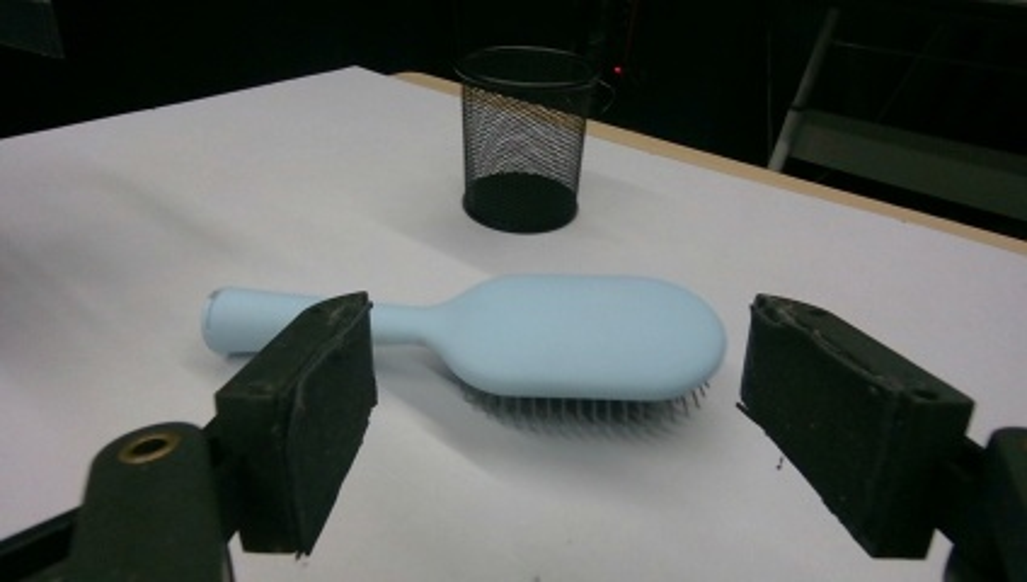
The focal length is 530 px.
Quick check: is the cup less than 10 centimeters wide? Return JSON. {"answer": true}
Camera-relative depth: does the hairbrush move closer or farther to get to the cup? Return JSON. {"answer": "farther"}
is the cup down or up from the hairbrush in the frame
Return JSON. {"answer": "up"}
